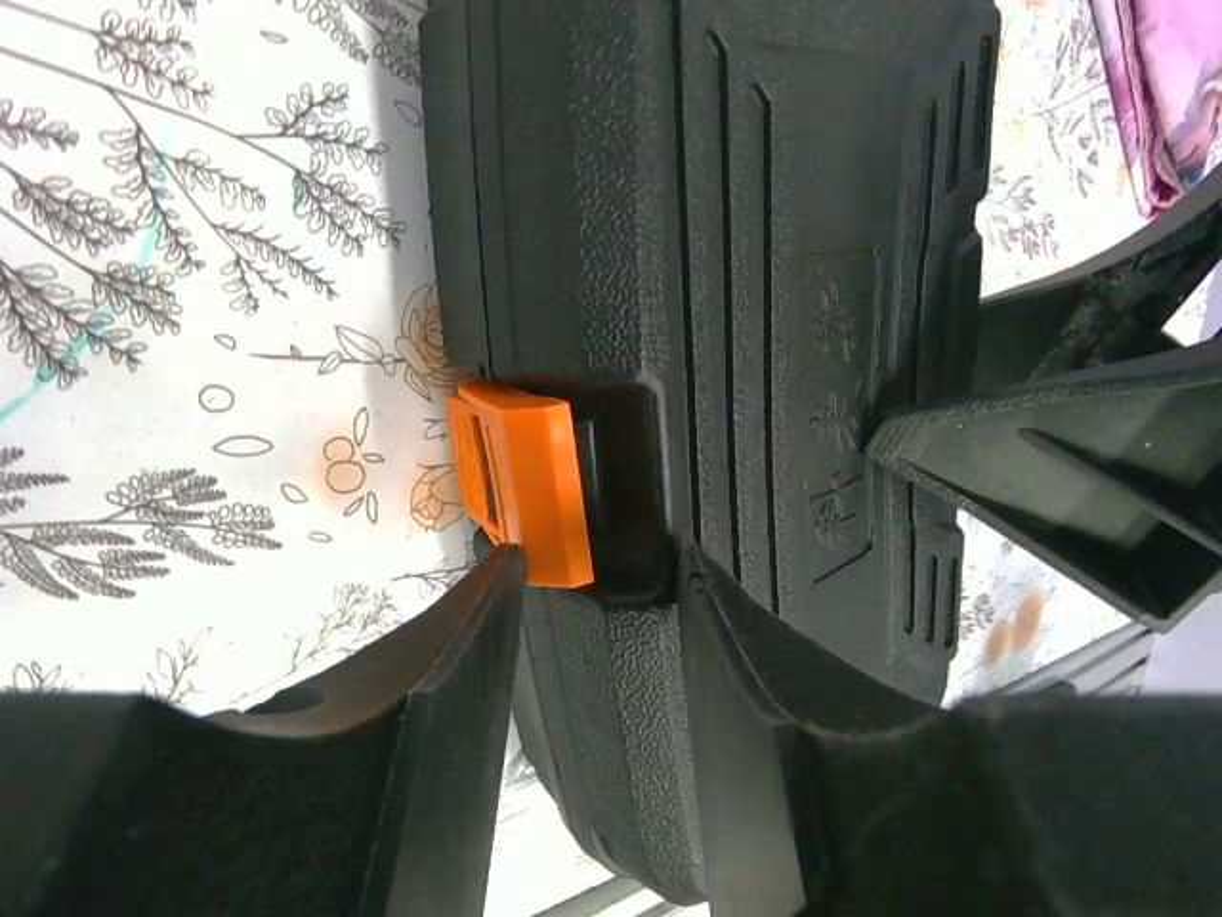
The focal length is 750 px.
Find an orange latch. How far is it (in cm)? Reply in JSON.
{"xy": [516, 444], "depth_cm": 13.6}
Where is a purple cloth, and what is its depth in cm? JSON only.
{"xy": [1159, 46], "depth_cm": 36.8}
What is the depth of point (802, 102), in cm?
14.8
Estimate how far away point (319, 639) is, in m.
0.173
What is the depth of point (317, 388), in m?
0.162
